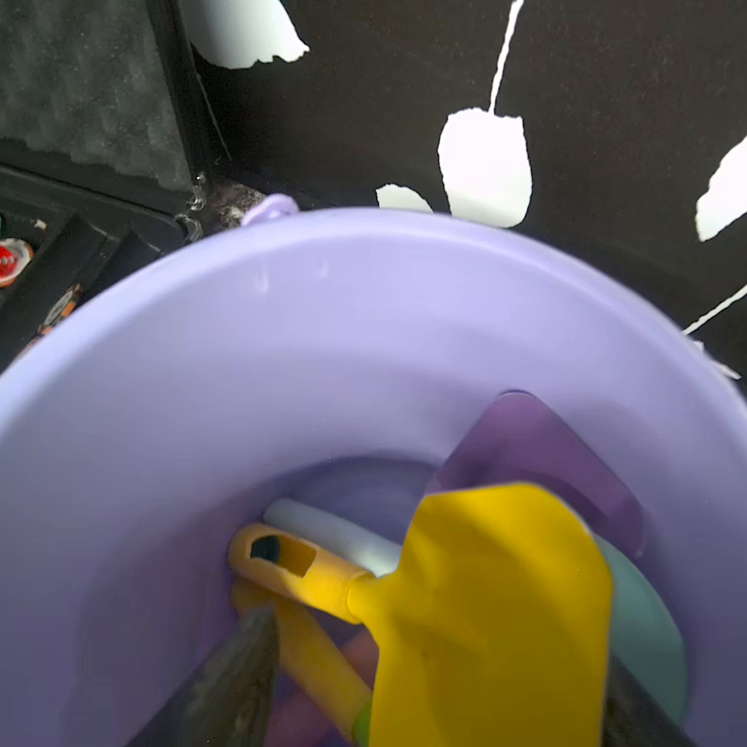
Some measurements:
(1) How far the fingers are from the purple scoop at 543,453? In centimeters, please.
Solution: 8.7 centimeters
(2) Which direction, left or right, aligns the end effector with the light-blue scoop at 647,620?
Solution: Right
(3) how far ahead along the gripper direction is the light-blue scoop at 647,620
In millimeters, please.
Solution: 18 millimeters
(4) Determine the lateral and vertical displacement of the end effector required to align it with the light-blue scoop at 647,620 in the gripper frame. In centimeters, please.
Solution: 7.0 centimeters right, then 2.4 centimeters down
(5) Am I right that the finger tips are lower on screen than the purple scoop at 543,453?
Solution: Yes
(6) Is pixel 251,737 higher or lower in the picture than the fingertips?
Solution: Lower
